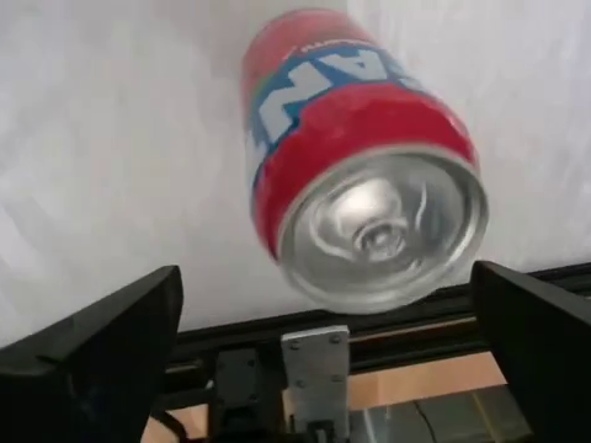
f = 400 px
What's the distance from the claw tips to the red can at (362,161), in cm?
The straight-line distance between the gripper tips and the red can at (362,161) is 3.9 centimetres.

